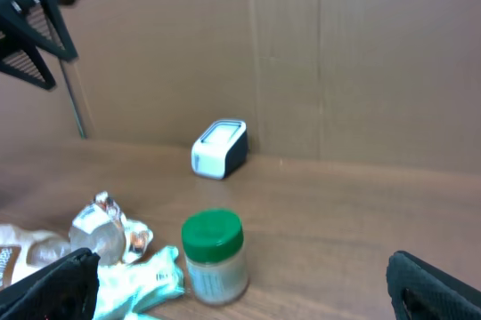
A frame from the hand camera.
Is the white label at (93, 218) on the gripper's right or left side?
Left, I think.
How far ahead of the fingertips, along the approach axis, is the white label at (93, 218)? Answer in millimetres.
Still 264 millimetres.
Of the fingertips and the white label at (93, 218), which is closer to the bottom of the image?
The fingertips are nearer the bottom of the image than the white label at (93, 218).
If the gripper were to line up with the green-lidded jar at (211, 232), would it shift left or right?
Going by the photo, left.
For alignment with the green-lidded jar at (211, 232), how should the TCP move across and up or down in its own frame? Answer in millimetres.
Move the gripper 41 millimetres left and 124 millimetres down.
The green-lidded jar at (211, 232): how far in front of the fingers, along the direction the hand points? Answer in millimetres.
170 millimetres in the pointing direction.
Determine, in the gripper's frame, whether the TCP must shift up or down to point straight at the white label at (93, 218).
To aim directly at the white label at (93, 218), the end effector must shift, in its own frame, down.
